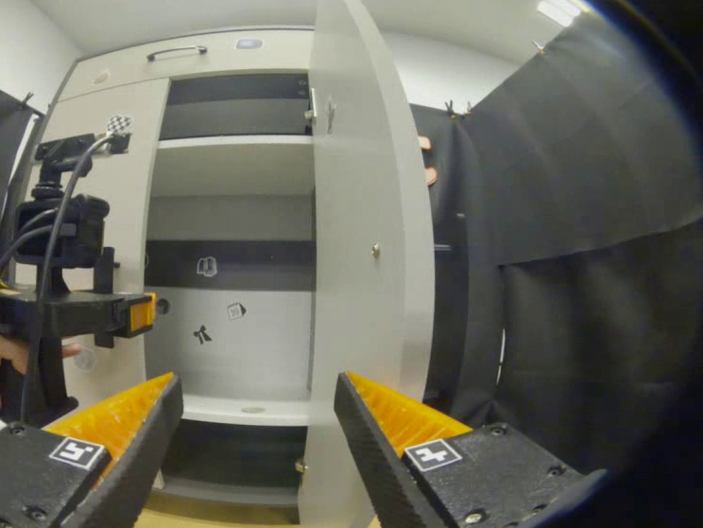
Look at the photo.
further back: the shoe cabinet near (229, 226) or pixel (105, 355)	the shoe cabinet near (229, 226)
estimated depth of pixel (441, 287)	101.0 cm
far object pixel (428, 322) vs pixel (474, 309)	pixel (474, 309)
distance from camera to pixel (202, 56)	36.3 cm
